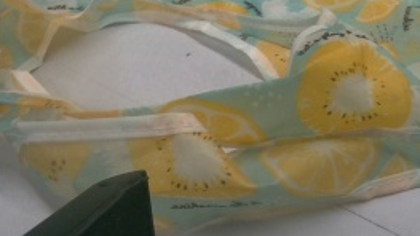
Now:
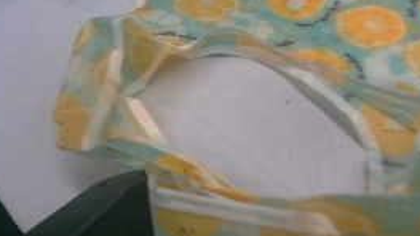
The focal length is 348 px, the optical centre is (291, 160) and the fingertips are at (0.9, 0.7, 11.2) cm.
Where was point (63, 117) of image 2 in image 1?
out of view
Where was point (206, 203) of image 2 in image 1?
[70, 127]
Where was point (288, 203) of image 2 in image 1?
[152, 110]
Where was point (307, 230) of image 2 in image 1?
[172, 131]
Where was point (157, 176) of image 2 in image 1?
[22, 116]
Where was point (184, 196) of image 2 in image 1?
[46, 125]
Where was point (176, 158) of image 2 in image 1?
[44, 98]
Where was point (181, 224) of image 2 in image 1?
[51, 157]
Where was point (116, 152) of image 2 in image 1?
out of view
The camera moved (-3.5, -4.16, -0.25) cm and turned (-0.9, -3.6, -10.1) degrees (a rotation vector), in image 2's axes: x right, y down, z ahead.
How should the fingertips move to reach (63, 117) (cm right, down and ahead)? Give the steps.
In image 1: out of view, so can't triangulate
Estimated depth ≈ 17.2 cm
Right of the camera ≈ -11.4 cm
Down from the camera ≈ -2.2 cm
Offset = (right, down, depth) - fingertips = (-11.4, -2.2, 17.2) - (0.9, 0.7, 11.2) = (-12.3, -2.9, 6.0) cm
Between the fingers? no
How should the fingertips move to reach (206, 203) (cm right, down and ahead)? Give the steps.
In image 1: (70, 127)
Lens distortion: small
Without the rotation = (70, 127) rotated by (0.9, 3.6, 10.1) degrees = (108, 88)
Disparity in y = 88 - 203 = -115 px
Pixels from centre = 88 - 160 = -72 px
Depth = (focal length · move down - pixels from centre · move ahead) / disparity = (348 · (-4.16) - (-72) · (-0.25)) / (-115) = (-1447.68 - 18) / (-115) = -1465.68 / (-115) = 12.7 cm
Right of the camera = (x - centre x) · depth / focal length = (206 - 291) · 12.7 / 348 = -3.1 cm
Down from the camera = (y - centre y) · depth / focal length = (203 - 160) · 12.7 / 348 = 1.6 cm
Offset = (right, down, depth) - fingertips = (-3.1, 1.6, 12.7) - (0.9, 0.7, 11.2) = (-4.0, 0.9, 1.5) cm
Between the fingers? maybe
